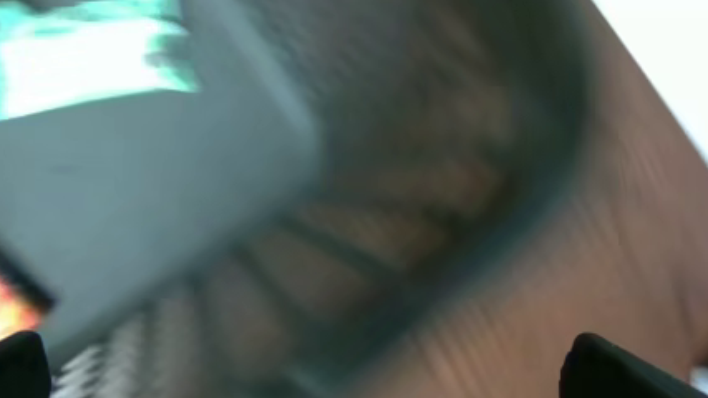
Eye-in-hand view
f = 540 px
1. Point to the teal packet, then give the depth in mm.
column 85, row 40, 359 mm
